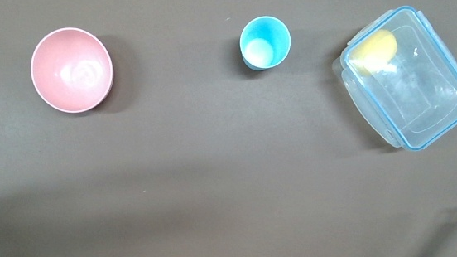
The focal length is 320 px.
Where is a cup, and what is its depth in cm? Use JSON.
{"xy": [266, 37], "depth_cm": 54.9}
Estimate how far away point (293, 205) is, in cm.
59.3
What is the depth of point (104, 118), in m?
0.58
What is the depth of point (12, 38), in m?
0.56
